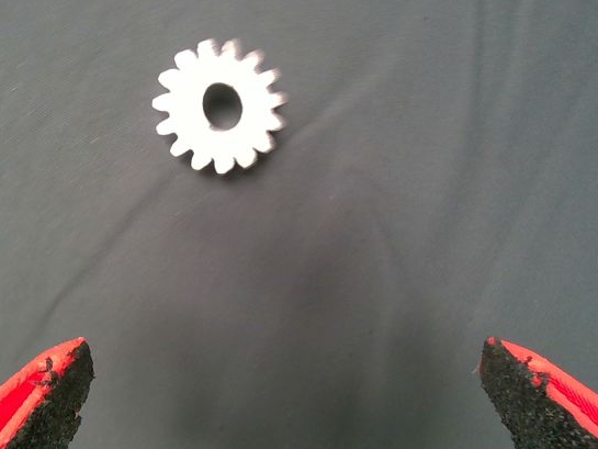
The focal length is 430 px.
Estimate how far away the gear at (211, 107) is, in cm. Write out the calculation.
Actual size ≈ 4.2 cm
Opposite edges: (154, 107), (277, 107)
Size in pixels = 277 - 154 = 123 px
Distance = focal length * actual size / size in pixels = 430 * 4.2 / 123 = 14.7 cm
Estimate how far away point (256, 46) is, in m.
0.15
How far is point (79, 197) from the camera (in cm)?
15.5
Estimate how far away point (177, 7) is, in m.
0.15
